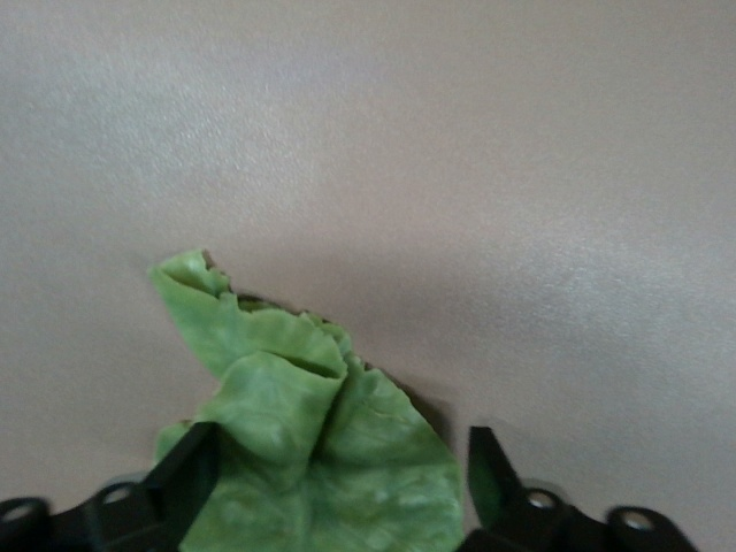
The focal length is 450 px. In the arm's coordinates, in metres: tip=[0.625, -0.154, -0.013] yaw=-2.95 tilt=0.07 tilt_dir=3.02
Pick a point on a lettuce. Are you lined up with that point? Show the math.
Lettuce: at (334, 465)
Where the gripper would land: (343, 449)
Offset right in the image ≈ -0.004 m
Offset up in the image ≈ 0.003 m
Image right, in the arm's axes = (cos(yaw), sin(yaw)) = (cos(-2.95), sin(-2.95)) = (-0.982, -0.190)
Image up, in the arm's axes = (-sin(yaw), cos(yaw)) = (0.190, -0.982)
Move = offset right * image right + offset up * image up = -0.004 * (-0.982, -0.190) + 0.003 * (0.190, -0.982) = (0.004, -0.002) m
Target = tip + move = (0.625, -0.154) + (0.004, -0.002) = (0.629, -0.156) m
Distance to move = sqrt(0.004^2 + (-0.002)^2) = 0.004 m
Lined up (within 0.02 m)? 0.004 < 0.02, so yes
